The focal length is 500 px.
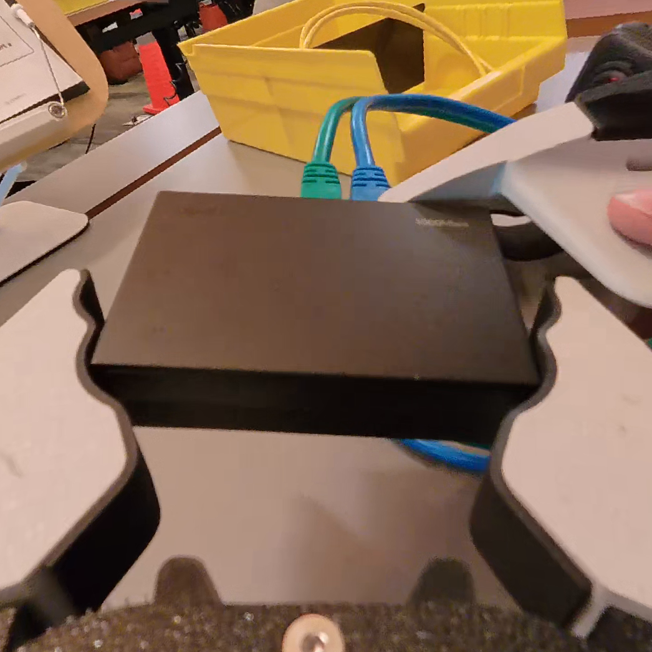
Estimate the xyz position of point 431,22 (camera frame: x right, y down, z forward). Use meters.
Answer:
(0.097, -0.287, 0.460)

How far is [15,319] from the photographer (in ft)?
0.326

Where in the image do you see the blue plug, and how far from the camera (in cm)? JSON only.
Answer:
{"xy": [368, 184], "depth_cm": 14.0}

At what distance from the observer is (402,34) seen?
0.488 metres

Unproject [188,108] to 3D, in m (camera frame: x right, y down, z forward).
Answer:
(-0.196, -0.308, 0.684)

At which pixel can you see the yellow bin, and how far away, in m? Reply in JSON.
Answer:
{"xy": [373, 68], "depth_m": 0.315}

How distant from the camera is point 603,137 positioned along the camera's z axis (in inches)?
4.88

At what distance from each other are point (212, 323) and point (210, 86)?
0.470 meters

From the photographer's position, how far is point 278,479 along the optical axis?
0.213m

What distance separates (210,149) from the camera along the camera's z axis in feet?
1.772

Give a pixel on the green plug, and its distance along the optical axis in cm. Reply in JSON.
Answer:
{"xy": [320, 180], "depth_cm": 14.2}

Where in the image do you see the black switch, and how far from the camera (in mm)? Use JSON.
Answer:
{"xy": [315, 282], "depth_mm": 106}

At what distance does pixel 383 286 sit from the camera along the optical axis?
106 mm

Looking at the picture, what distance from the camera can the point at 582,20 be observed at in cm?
56.9

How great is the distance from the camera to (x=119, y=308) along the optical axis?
0.326 feet
